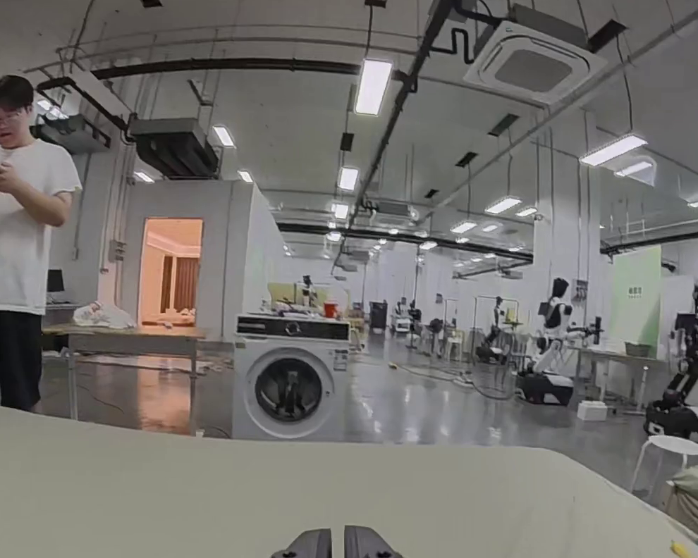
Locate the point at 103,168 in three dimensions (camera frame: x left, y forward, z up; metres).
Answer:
(4.031, 5.831, 2.021)

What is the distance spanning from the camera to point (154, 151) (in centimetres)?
555.5

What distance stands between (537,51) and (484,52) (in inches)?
18.35

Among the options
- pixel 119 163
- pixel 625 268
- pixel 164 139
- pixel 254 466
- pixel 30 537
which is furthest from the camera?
pixel 119 163

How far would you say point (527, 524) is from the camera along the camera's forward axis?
530 millimetres

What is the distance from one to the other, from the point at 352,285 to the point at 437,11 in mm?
5359

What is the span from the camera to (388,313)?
7384mm

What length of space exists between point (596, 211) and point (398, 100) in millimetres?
4381

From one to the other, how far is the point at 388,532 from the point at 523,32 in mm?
3551

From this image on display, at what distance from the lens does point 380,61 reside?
3.700 m

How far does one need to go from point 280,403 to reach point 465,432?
1.726 meters

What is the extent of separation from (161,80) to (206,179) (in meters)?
2.114

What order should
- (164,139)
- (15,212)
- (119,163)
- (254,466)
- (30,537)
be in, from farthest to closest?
(119,163), (164,139), (15,212), (254,466), (30,537)

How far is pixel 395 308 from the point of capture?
745.4 centimetres

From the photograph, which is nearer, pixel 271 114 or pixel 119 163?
pixel 119 163

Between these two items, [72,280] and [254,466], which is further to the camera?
[72,280]

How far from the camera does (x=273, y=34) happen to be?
5275mm

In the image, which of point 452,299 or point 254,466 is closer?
point 254,466

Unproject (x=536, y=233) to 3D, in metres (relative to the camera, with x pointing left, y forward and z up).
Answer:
(-3.486, 7.014, 0.959)

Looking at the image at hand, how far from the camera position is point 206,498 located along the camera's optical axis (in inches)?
22.18

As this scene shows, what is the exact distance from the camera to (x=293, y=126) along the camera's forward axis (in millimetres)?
7943

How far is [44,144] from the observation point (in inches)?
48.76

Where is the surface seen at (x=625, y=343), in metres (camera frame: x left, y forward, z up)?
(-3.367, 4.101, -0.633)
